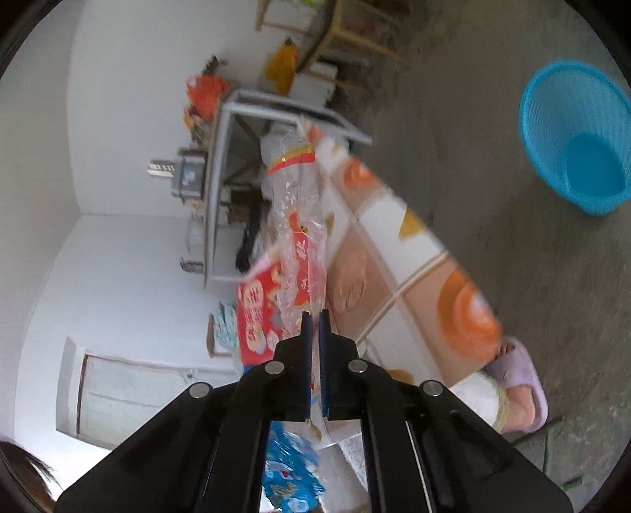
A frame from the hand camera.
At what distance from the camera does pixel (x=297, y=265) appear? ~26.9cm
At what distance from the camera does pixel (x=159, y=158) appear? ~195.6cm
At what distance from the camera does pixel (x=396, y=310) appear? ~16.1cm
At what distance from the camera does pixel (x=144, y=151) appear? ~182.2cm
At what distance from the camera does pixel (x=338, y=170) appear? ~28.0cm
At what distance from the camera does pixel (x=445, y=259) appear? ~14.0cm
